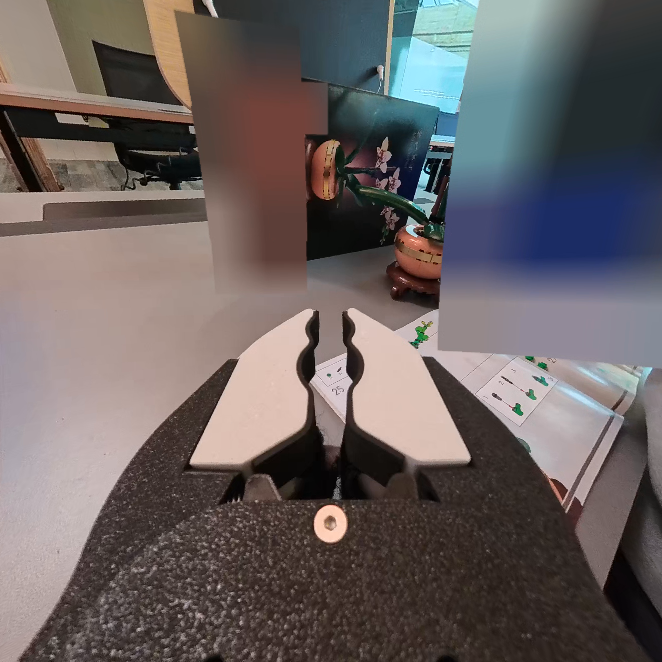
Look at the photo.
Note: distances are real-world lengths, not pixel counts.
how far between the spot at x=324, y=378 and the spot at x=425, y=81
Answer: It comes to 6181 millimeters.
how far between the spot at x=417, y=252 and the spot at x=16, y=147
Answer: It comes to 1978 millimeters.
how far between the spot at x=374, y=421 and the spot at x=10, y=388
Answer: It comes to 242 millimeters.
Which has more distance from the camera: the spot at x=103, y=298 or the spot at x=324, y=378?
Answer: The spot at x=103, y=298, it's more distant.
